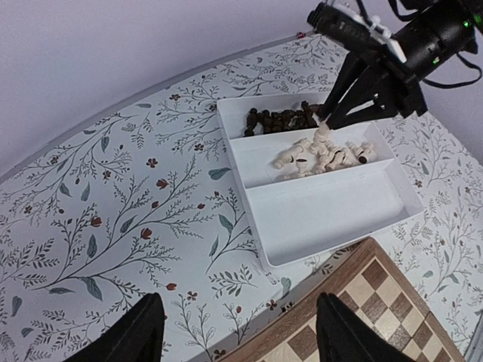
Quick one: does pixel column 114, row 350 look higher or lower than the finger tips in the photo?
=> lower
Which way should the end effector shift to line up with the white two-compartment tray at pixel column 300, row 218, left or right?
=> right
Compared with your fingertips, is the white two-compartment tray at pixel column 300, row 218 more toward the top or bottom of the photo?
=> top
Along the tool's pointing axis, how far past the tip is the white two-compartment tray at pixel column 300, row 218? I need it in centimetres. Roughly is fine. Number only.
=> 22
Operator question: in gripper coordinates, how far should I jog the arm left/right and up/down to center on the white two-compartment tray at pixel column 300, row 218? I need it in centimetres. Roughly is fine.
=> 8 right, 11 down
